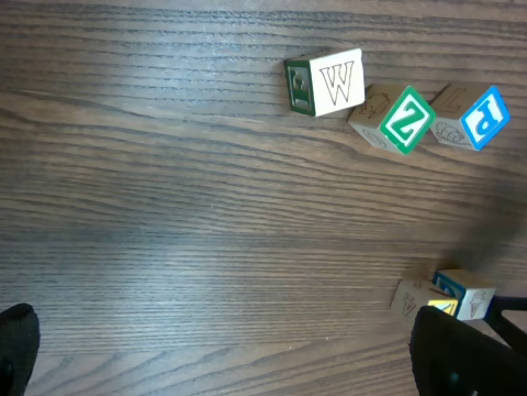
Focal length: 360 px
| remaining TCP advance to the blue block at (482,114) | 0.149 metres |
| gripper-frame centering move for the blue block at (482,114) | 0.163 metres to the right, then 0.023 metres up |
